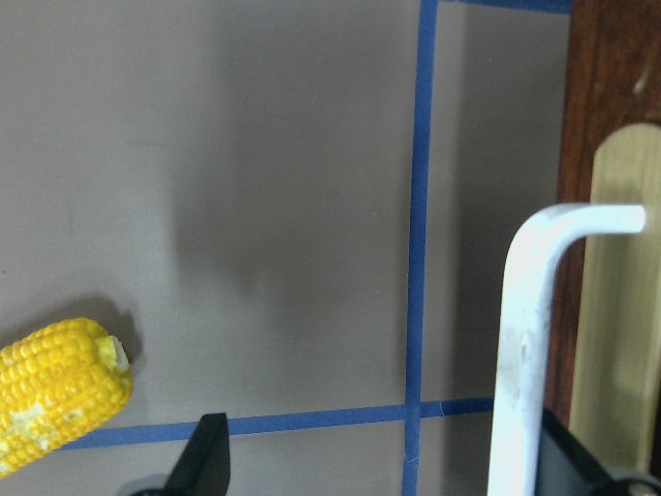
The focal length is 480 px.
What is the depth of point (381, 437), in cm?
28.9
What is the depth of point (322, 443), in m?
0.28
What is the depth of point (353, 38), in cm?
25.2
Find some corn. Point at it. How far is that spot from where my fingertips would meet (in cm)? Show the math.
Where the fingertips would meet: pixel (370, 421), depth ≈ 16.0 cm
Corn: pixel (65, 376), depth ≈ 20.4 cm
Forward = object depth - fingertip depth = 20.4 - 16.0 = 4.4 cm
Right of the fingertips ≈ -12.6 cm
Down from the fingertips ≈ -0.4 cm
Straight-line distance = √(forward² + right² + down²) = √(4.4² + (-12.6)² + (-0.4)²) = 13.4 cm
